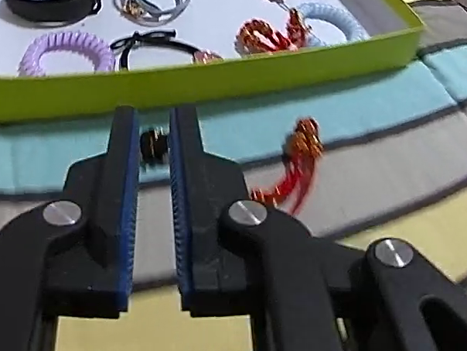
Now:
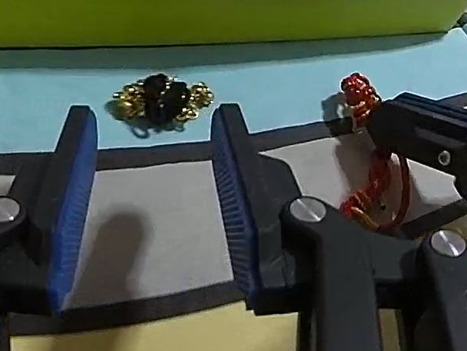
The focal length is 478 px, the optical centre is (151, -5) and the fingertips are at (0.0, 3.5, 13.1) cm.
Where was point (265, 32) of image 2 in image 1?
[236, 90]
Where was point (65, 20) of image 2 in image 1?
[83, 97]
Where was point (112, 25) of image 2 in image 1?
[118, 97]
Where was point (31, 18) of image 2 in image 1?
[58, 98]
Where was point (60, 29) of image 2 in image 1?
[80, 103]
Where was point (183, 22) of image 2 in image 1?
[171, 89]
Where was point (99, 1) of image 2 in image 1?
[107, 81]
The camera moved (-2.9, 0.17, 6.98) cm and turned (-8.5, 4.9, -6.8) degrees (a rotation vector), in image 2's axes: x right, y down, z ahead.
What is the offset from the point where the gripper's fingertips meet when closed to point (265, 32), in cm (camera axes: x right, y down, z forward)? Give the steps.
Match in image 1: (236, 90)
Lens distortion: small
Without the rotation = (236, 90) rotated by (8.5, -4.9, 6.8) degrees = (186, 24)
Shift in x = 186 - 265 = -79 px
Pixels from centre = 186 - 151 = 35 px
Depth = (focal length * move right - pixels from centre * move ahead) / shift = (478 * (-2.9) - 35 * 6.98) / (-79) = (-1386.2 - 244.3) / (-79) = -1630.5 / (-79) = 20.6 cm
Right of the camera = (x - centre x) * depth / focal length = (265 - 151) * 20.6 / 478 = 4.9 cm
Down from the camera = (y - centre y) * depth / focal length = (32 - (-5)) * 20.6 / 478 = 1.6 cm
From the fingertips = (right, down, depth) - fingertips = (4.9, 1.6, 20.6) - (0.0, 3.5, 13.1) = (4.9, -1.9, 7.5) cm
Between the fingers? no
